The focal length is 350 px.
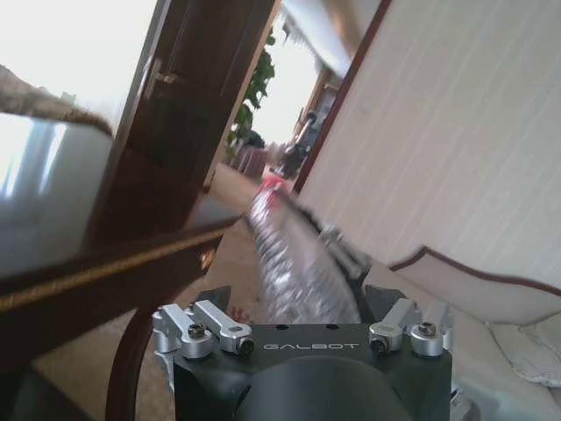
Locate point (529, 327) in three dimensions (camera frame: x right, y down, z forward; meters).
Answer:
(1.487, 0.678, 2.043)

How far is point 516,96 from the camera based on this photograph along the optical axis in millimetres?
2034

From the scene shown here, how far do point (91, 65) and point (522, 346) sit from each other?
3036 mm

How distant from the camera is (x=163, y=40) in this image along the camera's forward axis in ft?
6.58

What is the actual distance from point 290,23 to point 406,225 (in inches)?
147.64

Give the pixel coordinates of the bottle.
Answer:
(298, 264)

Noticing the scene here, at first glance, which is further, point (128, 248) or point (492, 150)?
point (492, 150)

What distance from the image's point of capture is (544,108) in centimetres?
198.9

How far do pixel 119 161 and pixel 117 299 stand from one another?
0.35 m

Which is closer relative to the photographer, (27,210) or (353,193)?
(27,210)

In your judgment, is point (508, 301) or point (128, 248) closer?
point (128, 248)

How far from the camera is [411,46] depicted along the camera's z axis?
221.7cm

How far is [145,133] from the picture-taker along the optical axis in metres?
2.22

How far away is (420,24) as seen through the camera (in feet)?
7.16

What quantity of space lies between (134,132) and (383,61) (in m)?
1.69

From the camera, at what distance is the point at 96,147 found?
0.75m

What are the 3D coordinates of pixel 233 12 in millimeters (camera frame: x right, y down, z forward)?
(-321, -1349, 2292)

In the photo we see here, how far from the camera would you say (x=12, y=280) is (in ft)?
1.06
